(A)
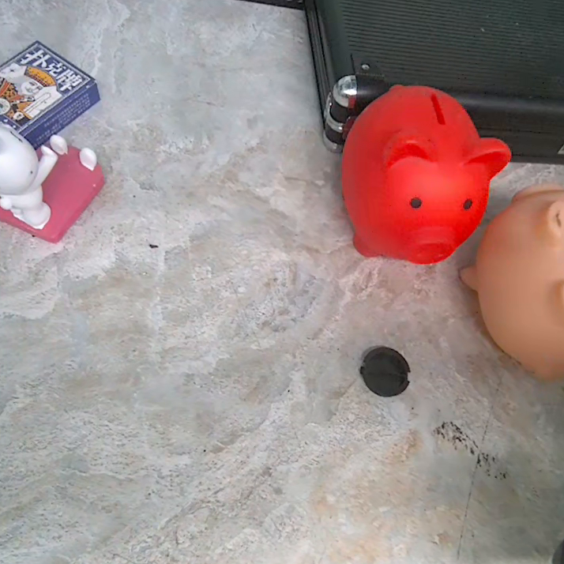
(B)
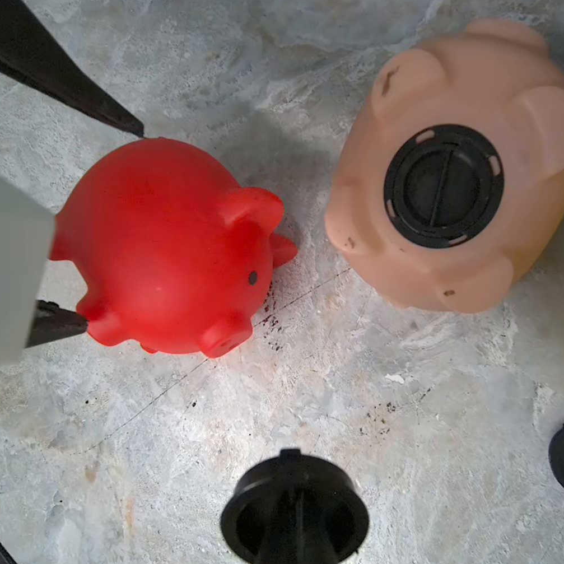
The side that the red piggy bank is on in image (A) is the right.
